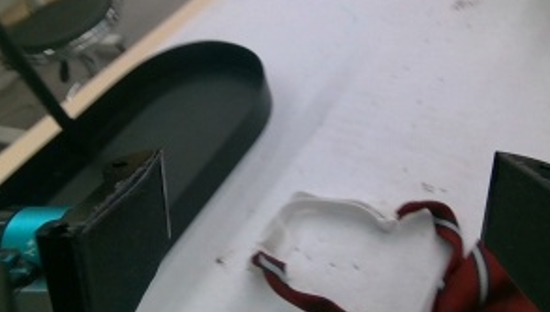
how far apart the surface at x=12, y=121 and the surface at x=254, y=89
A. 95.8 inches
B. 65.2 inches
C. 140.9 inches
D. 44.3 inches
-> B
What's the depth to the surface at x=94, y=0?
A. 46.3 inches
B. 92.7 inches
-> A
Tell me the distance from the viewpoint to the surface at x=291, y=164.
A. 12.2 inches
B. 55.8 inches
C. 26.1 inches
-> A
